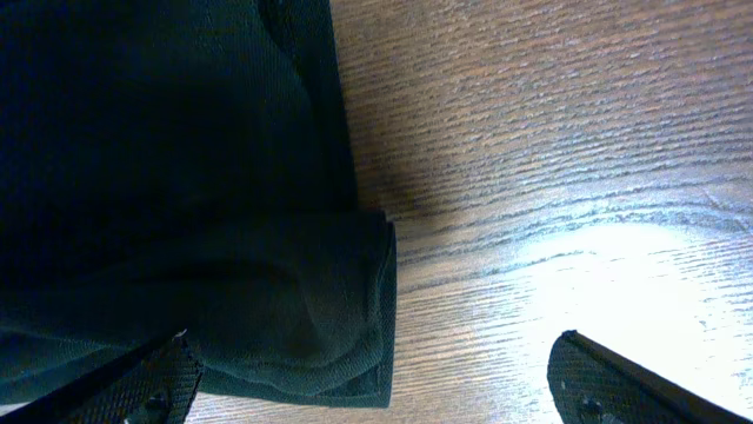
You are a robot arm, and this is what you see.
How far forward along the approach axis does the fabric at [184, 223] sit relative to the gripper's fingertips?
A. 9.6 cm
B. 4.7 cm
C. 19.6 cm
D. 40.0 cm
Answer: B
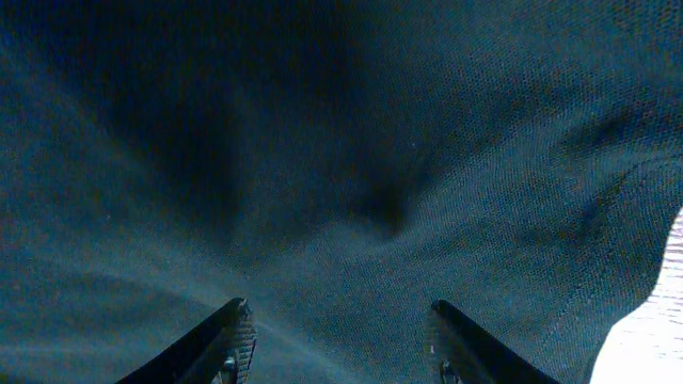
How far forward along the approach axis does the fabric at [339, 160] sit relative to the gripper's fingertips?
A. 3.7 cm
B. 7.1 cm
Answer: A
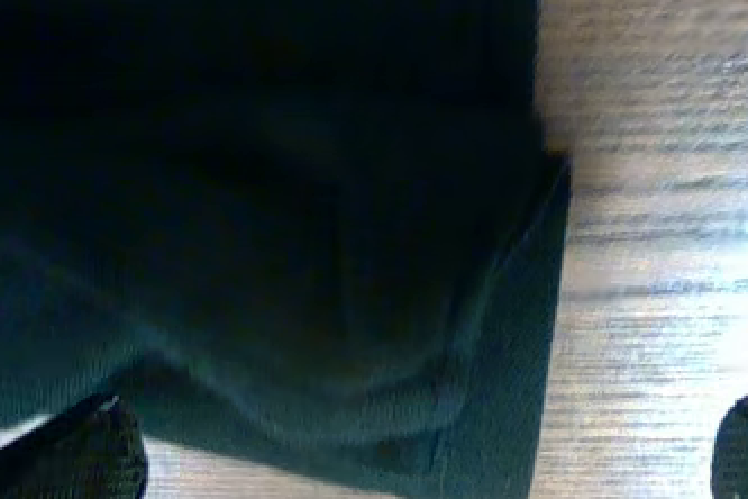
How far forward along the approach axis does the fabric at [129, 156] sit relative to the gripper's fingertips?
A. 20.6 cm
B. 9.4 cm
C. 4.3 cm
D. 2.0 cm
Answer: C
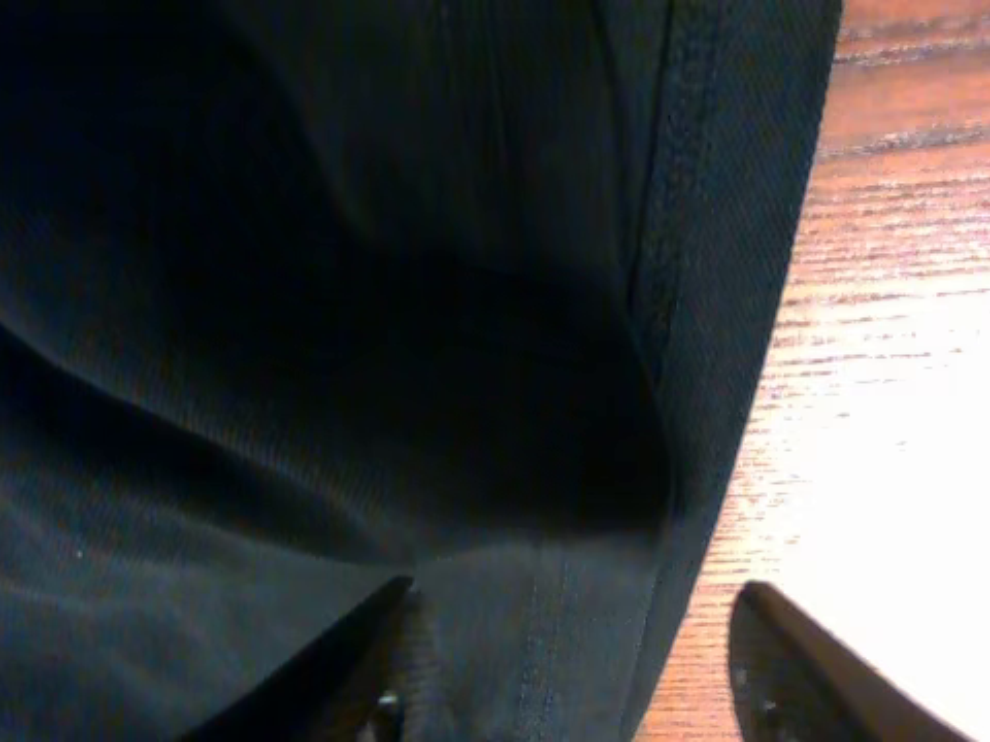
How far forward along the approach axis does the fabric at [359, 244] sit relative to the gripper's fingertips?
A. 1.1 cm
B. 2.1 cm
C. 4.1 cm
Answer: B
